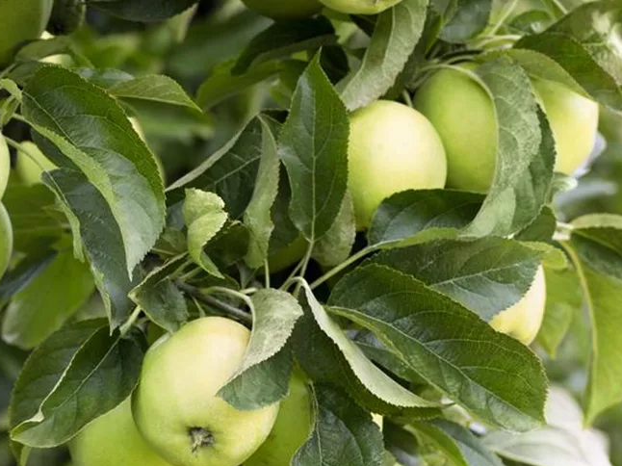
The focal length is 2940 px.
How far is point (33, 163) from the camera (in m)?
1.85
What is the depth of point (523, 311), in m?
1.59
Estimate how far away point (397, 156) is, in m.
1.56
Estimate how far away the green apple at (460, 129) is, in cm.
159.4
